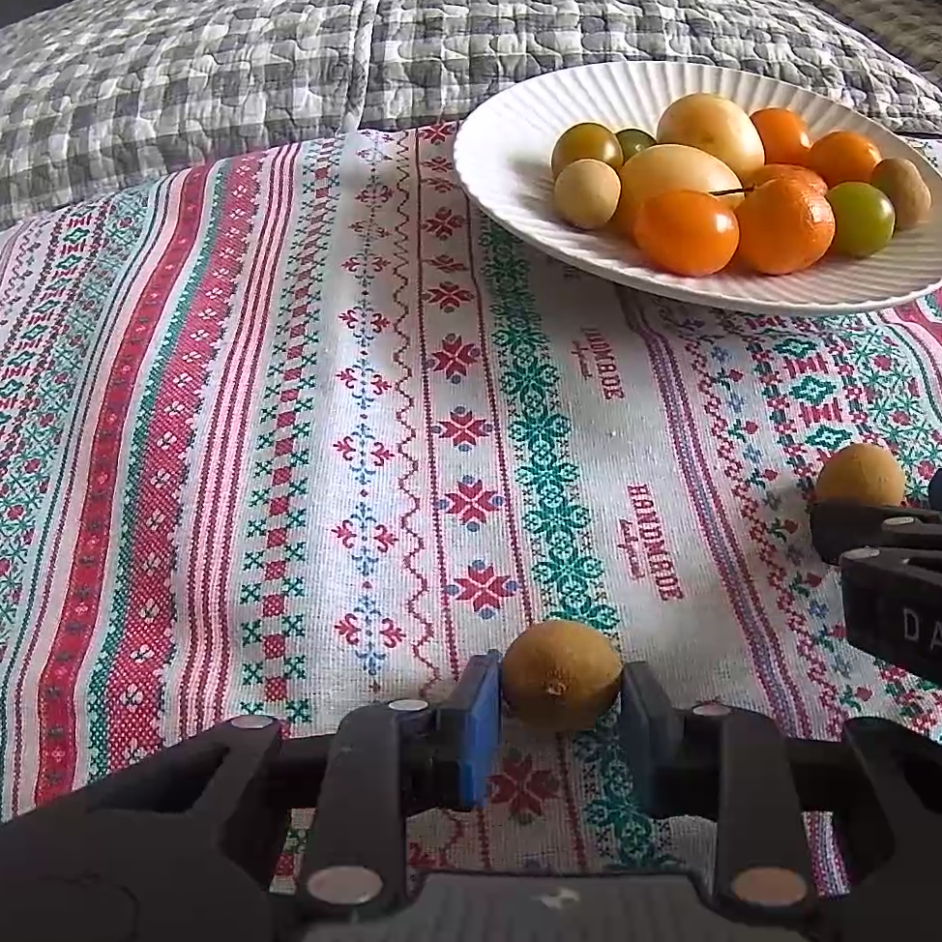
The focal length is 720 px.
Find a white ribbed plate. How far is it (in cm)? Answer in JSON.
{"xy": [508, 138], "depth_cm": 27.4}
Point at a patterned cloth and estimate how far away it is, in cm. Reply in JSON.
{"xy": [271, 430], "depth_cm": 21.1}
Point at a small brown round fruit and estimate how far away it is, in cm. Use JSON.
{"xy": [862, 474], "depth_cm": 19.1}
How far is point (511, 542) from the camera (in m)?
0.199
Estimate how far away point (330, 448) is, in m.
0.204
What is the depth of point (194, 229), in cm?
28.6
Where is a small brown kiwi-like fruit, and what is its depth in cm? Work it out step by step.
Position in the image: (561, 670)
Edge pixels: (552, 729), (568, 620)
Apparent size = √((568 - 552)² + (729 - 620)²) = 110 px
Actual size ≈ 2.4 cm
Depth = focal length × actual size / apparent size = 720 × 2.4 / 110 = 15.7 cm
